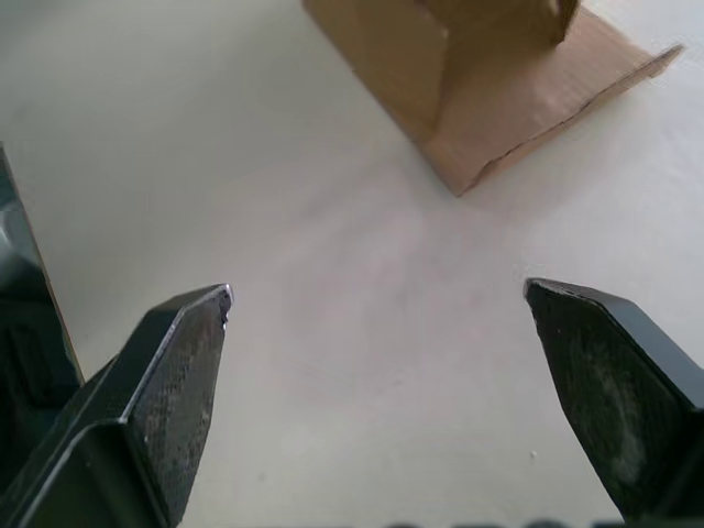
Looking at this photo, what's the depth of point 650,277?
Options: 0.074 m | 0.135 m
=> 0.135 m
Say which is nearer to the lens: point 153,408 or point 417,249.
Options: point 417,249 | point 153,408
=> point 153,408
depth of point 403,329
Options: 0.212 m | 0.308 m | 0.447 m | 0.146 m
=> 0.146 m
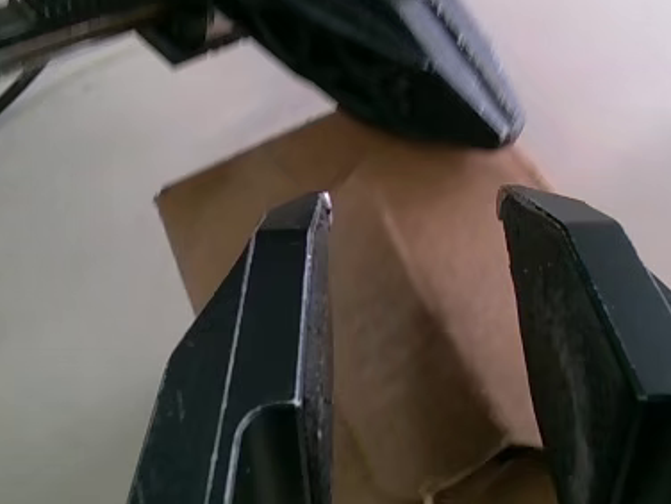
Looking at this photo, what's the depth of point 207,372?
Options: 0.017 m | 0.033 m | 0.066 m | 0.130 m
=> 0.066 m
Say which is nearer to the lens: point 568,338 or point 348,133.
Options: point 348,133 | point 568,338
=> point 568,338
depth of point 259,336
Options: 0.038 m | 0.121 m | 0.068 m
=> 0.068 m
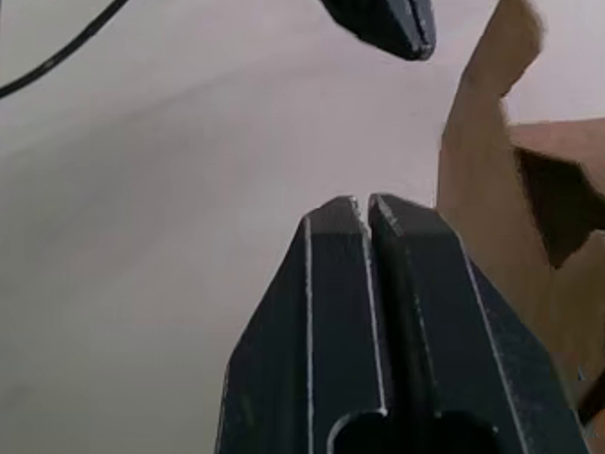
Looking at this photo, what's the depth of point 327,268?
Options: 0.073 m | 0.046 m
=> 0.073 m
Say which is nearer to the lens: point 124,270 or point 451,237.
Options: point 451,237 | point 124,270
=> point 451,237
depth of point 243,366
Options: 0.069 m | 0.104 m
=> 0.069 m
